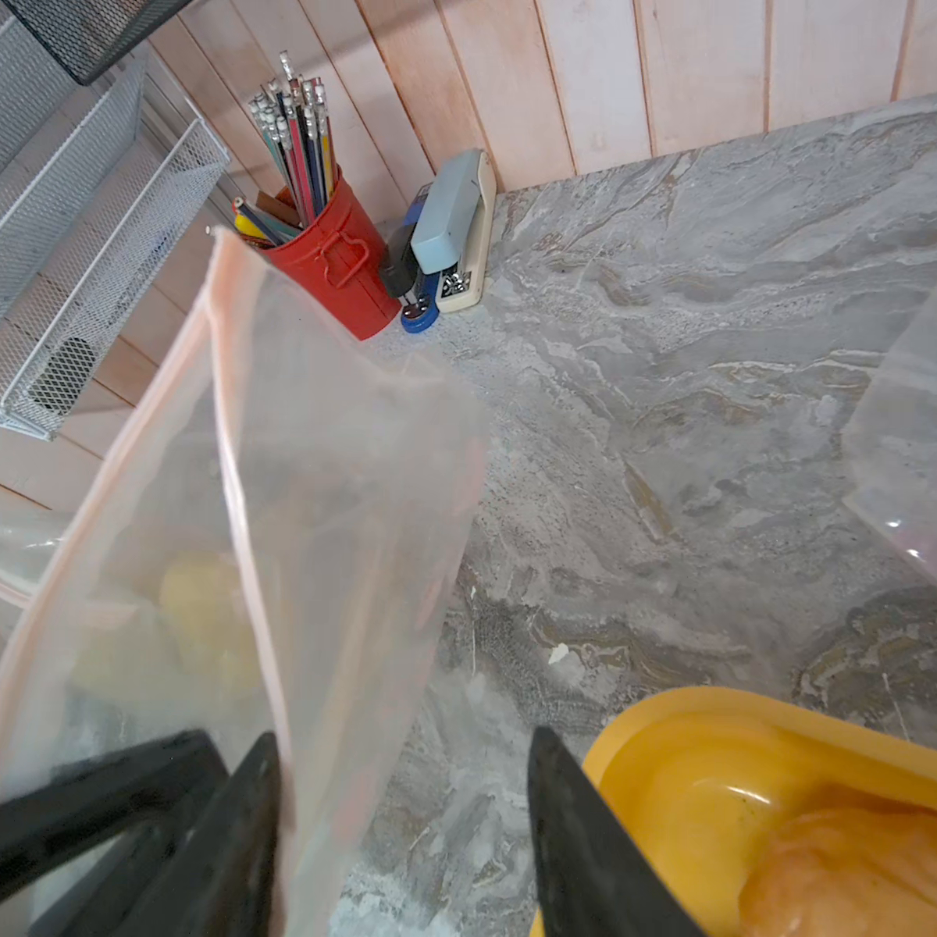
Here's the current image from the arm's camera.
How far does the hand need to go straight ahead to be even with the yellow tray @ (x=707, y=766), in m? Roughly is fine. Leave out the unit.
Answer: 0.08
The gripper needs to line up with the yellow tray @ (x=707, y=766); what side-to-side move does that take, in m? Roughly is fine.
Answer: right by 0.13
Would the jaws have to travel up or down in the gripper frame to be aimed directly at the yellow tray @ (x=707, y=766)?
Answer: down
